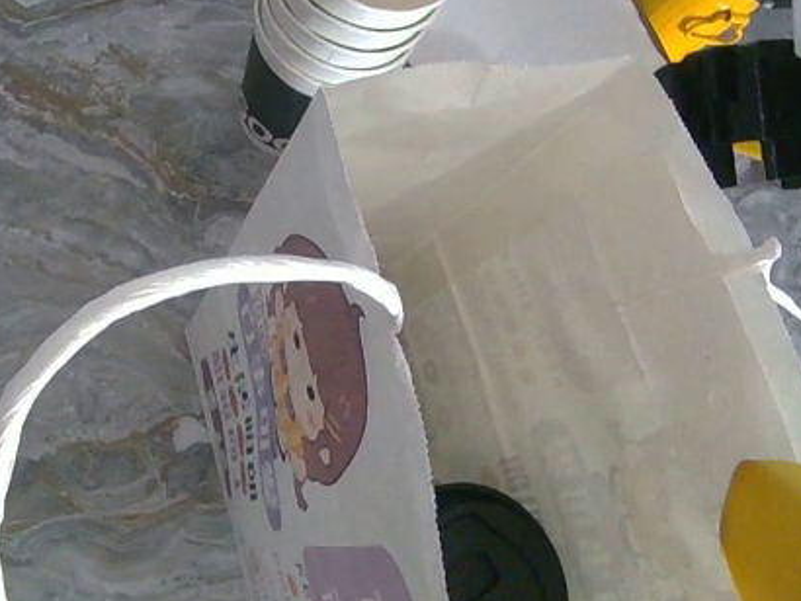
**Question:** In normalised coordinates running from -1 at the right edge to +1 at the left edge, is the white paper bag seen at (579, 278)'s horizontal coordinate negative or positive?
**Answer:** negative

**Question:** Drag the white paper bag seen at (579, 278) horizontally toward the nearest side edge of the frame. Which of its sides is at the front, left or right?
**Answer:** right

